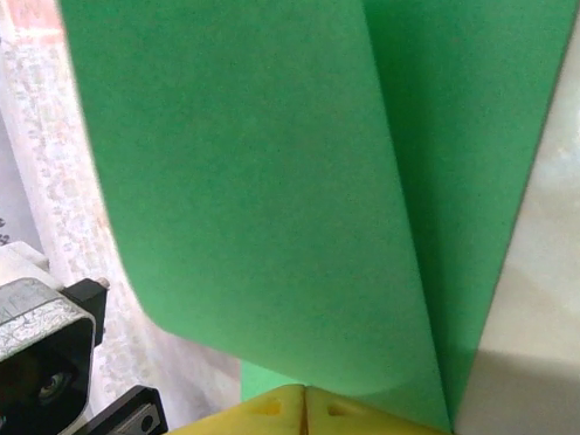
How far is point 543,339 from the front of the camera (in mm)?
51

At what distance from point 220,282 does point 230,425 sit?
26mm

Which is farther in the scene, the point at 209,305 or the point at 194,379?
the point at 194,379

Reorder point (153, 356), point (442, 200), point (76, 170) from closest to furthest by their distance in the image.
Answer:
1. point (442, 200)
2. point (153, 356)
3. point (76, 170)

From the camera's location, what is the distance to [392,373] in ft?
0.22

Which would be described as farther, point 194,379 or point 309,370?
point 194,379

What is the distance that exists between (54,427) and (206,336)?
0.09 metres

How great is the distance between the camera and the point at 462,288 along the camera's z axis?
5.9cm

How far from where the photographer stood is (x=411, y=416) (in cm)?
7.1

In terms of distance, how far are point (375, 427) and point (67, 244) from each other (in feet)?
1.28

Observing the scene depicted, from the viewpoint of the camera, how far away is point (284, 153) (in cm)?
5.6

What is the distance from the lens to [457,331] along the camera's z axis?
0.06 m

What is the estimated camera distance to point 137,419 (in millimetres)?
172

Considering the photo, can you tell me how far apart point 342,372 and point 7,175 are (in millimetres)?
742

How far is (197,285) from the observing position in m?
0.06

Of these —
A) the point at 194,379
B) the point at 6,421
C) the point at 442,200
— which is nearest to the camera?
the point at 442,200

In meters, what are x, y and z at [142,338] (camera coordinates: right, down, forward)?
(-0.077, 0.063, 0.240)

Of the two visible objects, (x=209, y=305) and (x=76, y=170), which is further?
(x=76, y=170)

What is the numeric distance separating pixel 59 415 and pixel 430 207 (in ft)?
0.40

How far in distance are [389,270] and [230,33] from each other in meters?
0.04

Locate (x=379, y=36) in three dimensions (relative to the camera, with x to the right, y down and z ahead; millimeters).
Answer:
(12, -24, 60)

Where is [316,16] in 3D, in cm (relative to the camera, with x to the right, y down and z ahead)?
(0.3, -2.2, 5.1)

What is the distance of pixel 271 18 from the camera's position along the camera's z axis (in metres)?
0.05
